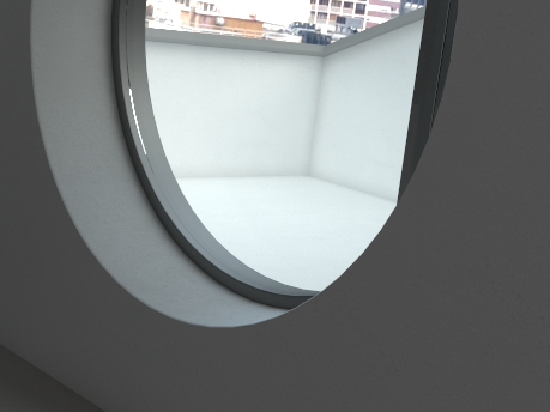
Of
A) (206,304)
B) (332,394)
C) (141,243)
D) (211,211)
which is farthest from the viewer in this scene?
(211,211)

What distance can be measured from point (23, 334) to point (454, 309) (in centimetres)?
148

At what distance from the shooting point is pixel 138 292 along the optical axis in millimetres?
2620

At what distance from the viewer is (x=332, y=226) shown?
21309mm

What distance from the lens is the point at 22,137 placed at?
2.96 meters

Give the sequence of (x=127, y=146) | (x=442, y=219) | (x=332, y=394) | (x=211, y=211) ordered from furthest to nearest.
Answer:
(x=211, y=211) → (x=127, y=146) → (x=332, y=394) → (x=442, y=219)

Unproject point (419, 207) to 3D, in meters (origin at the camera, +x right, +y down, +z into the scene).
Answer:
(0.27, 0.00, 1.94)

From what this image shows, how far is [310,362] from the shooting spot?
85.2 inches

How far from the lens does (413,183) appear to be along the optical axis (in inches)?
76.7

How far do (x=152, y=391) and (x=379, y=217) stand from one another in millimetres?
19274

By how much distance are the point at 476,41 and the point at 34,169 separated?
1492mm

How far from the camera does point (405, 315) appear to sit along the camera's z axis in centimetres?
198

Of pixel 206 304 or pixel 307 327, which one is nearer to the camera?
pixel 307 327

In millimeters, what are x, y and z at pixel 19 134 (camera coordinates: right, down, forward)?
(-702, -199, 2973)

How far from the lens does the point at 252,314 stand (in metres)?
2.53

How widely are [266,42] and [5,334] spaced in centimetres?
1907

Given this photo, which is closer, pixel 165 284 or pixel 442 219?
pixel 442 219

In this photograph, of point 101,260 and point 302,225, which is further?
point 302,225

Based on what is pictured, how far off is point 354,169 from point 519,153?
2056 centimetres

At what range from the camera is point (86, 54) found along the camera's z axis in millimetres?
3040

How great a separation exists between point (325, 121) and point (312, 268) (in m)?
3.50

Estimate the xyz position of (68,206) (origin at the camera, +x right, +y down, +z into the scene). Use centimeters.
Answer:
(-53, 0, 281)

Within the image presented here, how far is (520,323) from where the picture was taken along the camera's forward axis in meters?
1.79
